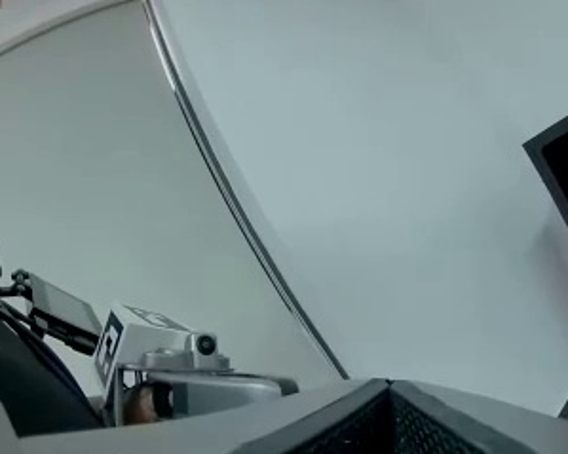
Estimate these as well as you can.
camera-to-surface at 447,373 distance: 68.3 cm.
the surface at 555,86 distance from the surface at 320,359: 132.7 cm.
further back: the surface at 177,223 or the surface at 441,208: The surface at 177,223.
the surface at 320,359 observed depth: 87.7 cm.
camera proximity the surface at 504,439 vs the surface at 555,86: The surface at 504,439.
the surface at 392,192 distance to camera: 83.7 cm.
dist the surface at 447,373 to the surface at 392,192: 58.2 cm.
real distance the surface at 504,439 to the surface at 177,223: 102.2 cm.
